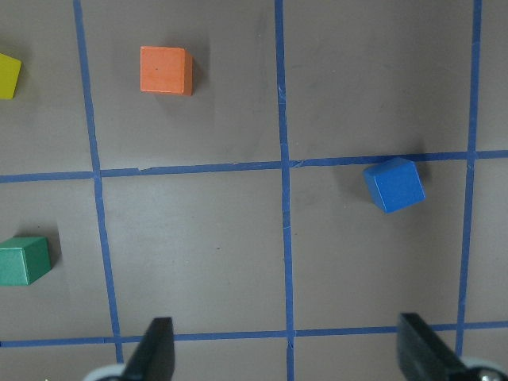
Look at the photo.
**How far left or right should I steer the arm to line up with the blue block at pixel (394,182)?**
Right by 0.146m

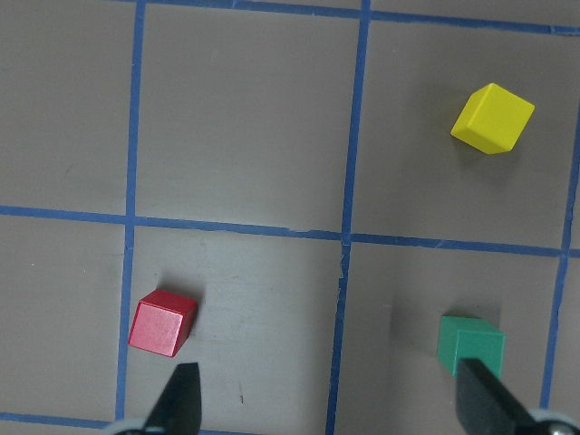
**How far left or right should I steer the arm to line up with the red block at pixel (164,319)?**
Left by 0.143m

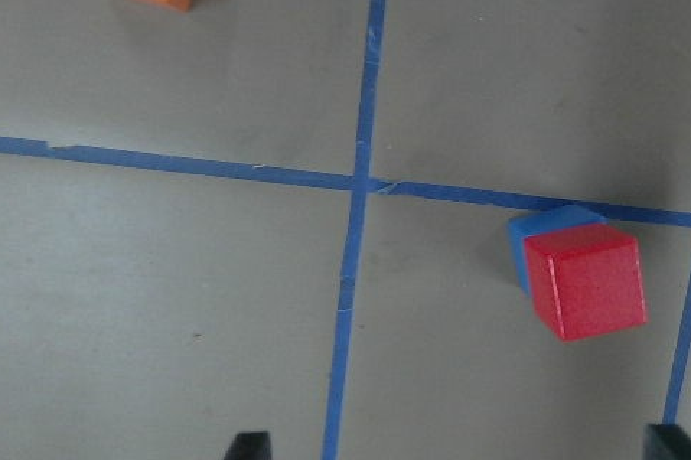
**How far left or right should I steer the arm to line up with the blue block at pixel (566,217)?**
Right by 0.088m

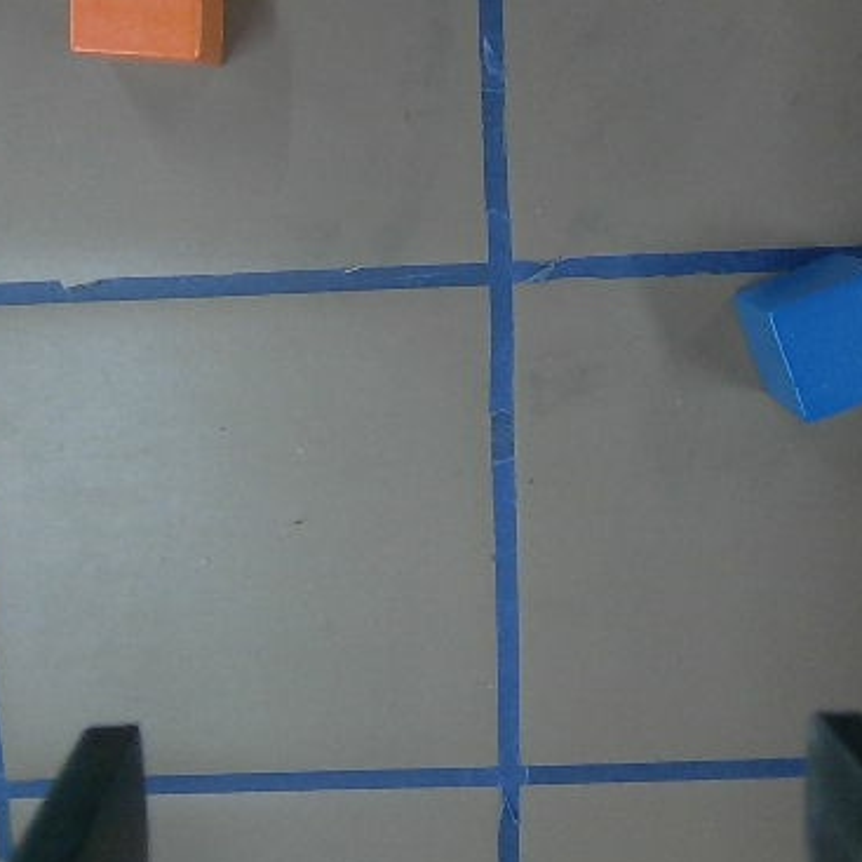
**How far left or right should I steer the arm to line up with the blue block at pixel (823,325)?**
Right by 0.153m

